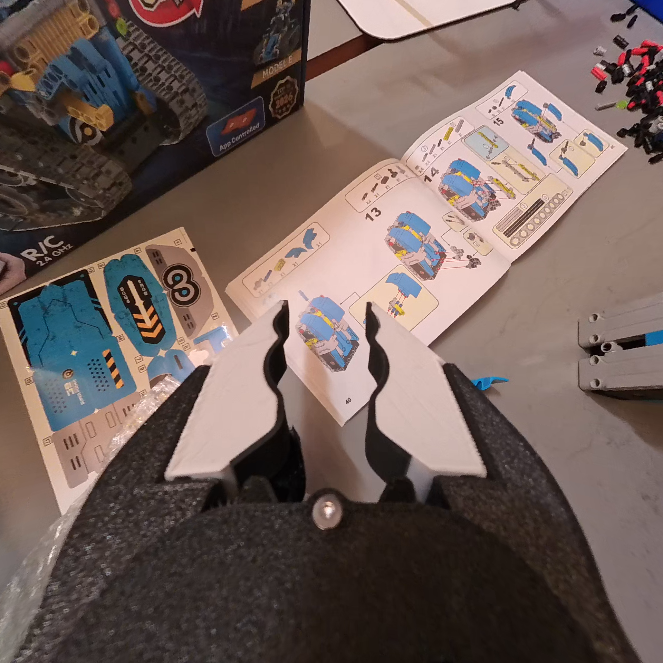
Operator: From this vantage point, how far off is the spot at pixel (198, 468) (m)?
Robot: 0.062 m
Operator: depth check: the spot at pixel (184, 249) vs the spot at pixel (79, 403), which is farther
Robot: The spot at pixel (184, 249)
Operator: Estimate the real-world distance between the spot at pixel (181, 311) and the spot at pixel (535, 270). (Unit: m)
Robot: 0.274 m
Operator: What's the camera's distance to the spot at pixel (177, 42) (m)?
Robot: 0.148 m
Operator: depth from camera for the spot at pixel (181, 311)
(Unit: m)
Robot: 0.194 m
